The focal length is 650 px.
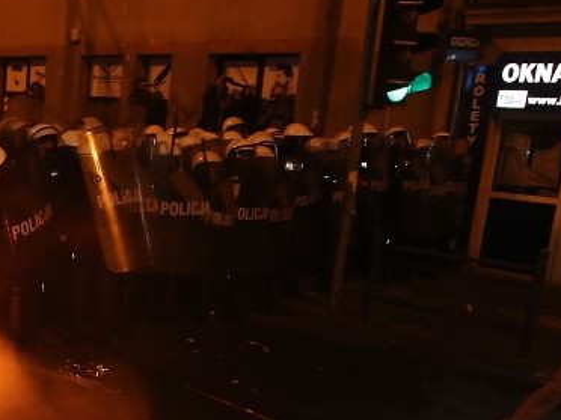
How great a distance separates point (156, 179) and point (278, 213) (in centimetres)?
147

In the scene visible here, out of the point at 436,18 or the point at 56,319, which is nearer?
the point at 56,319

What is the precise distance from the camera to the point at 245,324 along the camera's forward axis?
6.81 m

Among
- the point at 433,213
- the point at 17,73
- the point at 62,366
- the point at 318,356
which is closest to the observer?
the point at 62,366

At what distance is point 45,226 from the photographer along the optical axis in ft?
17.7

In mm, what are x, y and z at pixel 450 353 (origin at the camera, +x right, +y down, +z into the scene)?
(1575, 1348, 6493)

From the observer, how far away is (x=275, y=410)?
487cm

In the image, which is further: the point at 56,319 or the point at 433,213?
the point at 433,213

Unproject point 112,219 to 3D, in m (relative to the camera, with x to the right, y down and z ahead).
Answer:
(-1.52, 0.08, 5.70)

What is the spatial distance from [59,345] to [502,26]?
7.49 m

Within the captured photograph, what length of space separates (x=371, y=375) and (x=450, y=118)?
533 cm

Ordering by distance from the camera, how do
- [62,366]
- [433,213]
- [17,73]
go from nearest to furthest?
[62,366] → [433,213] → [17,73]

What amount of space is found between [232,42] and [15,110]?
5.43 metres

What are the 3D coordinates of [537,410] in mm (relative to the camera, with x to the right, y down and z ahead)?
(1658, 1306, 4574)

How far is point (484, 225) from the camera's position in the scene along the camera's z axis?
10.2m

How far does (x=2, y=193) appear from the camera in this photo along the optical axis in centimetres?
506

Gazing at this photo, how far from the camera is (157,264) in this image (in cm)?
612

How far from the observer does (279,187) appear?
6.94m

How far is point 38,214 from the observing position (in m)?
5.26

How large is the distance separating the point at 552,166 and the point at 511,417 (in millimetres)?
5915

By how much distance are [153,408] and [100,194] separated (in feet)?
6.44

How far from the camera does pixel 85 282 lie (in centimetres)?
589
